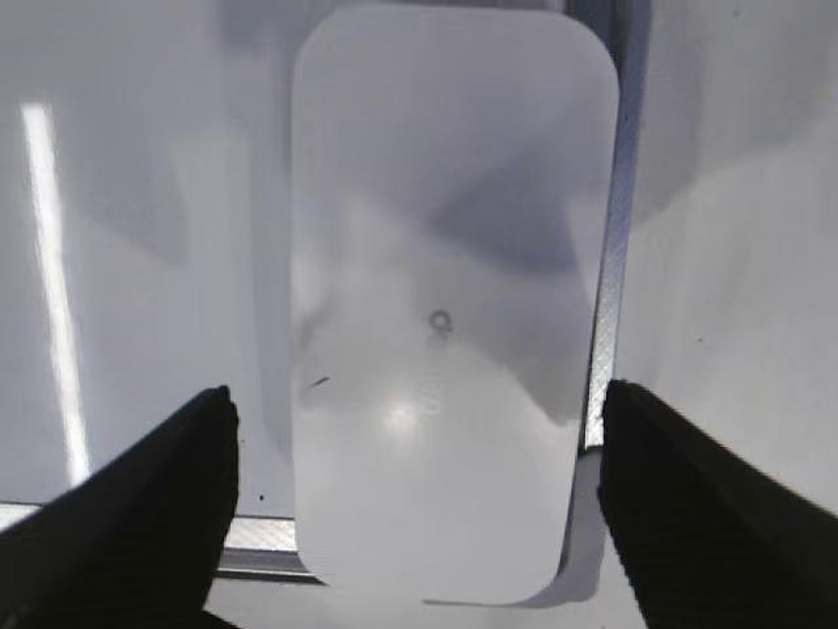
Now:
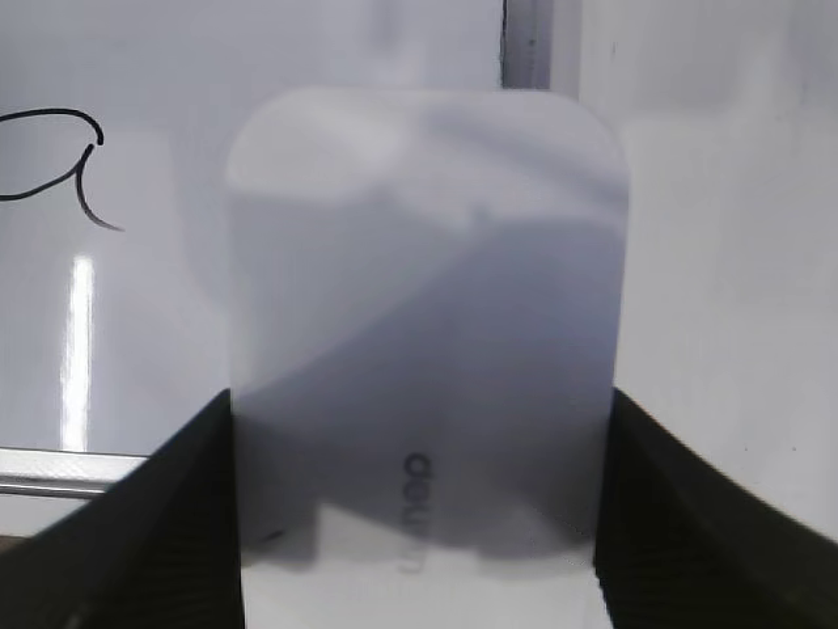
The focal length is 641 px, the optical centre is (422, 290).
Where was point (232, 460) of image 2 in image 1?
on the gripper
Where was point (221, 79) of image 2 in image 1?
out of view
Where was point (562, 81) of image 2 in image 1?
out of view
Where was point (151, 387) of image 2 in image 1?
[43, 414]
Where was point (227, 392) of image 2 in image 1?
on the gripper
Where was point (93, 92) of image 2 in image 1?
out of view
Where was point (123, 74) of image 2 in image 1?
out of view
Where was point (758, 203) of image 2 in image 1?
out of view
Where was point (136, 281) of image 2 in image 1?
out of view
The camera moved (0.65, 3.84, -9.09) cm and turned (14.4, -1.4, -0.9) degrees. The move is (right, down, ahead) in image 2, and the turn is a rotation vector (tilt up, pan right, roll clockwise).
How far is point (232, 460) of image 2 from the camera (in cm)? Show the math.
Match in image 1: it moves with the camera, so can't triangulate
Depth by eye ≈ 10.1 cm
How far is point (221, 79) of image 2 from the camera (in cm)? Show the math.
Match in image 1: out of view, so can't triangulate
Depth by eye ≈ 25.4 cm
